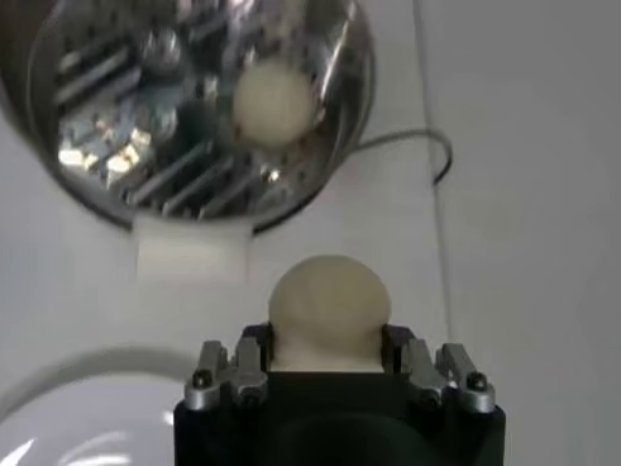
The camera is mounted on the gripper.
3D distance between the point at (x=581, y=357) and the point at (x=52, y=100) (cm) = 71.8
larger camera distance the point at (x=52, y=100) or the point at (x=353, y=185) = point at (x=353, y=185)
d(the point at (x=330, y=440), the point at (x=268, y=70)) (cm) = 31.3
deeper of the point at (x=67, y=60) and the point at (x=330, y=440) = point at (x=67, y=60)
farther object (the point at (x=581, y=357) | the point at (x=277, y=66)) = point at (x=581, y=357)
